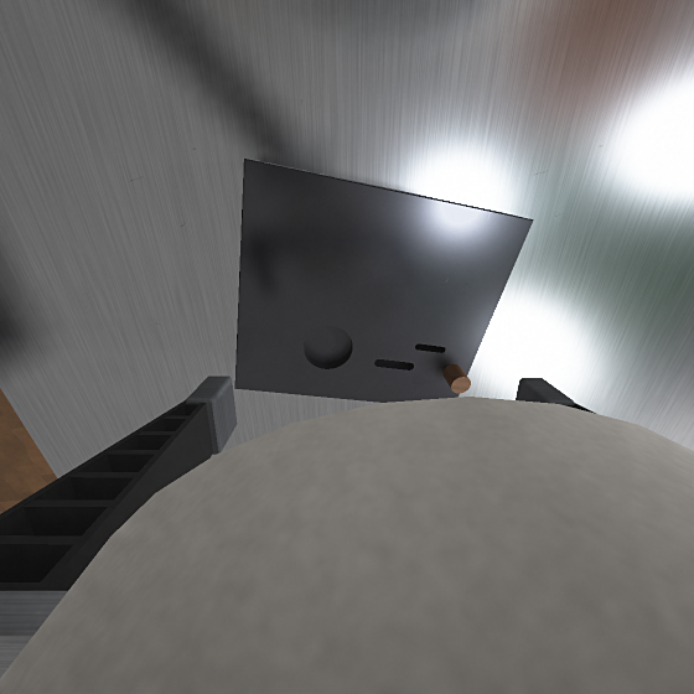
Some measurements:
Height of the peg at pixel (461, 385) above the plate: 1.4 centimetres
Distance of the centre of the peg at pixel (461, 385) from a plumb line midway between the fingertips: 7.2 centimetres
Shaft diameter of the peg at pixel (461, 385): 1.1 centimetres
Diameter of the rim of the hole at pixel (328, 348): 2.7 centimetres
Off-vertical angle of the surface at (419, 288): 90°
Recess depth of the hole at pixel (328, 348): 0.7 centimetres
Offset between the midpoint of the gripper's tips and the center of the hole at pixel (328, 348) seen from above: 2.2 centimetres
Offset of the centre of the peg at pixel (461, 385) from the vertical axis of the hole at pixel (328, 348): 7.7 centimetres
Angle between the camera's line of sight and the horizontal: 61°
